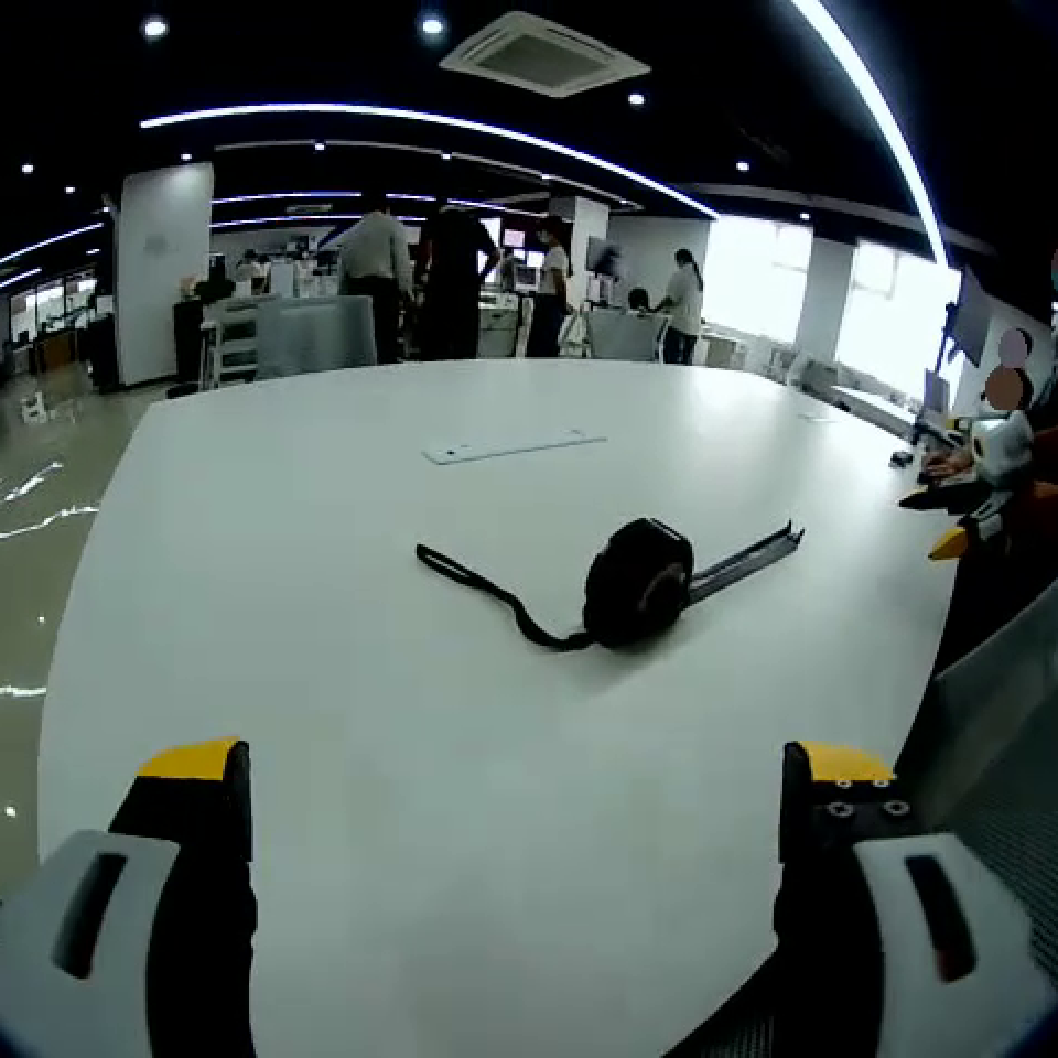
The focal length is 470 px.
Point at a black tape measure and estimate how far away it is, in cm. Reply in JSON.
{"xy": [642, 583], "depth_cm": 32.6}
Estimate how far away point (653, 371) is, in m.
1.46
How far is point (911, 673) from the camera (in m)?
0.33
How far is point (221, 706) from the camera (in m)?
0.24
